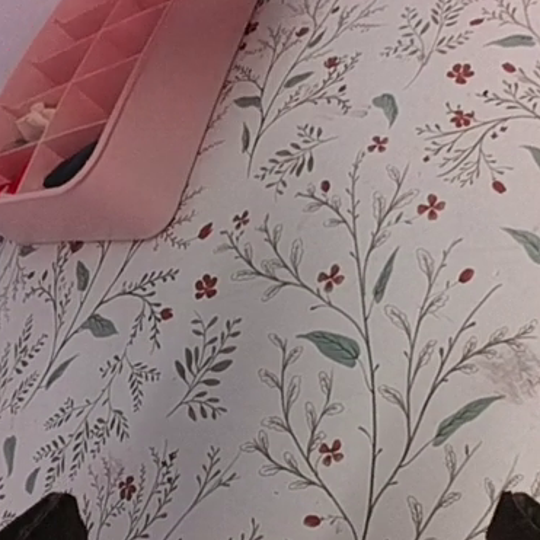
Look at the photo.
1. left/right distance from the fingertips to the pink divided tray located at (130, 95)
It comes to 9 centimetres left.
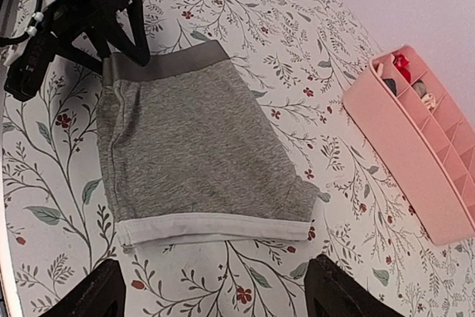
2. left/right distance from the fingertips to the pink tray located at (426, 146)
It comes to 27 centimetres right.
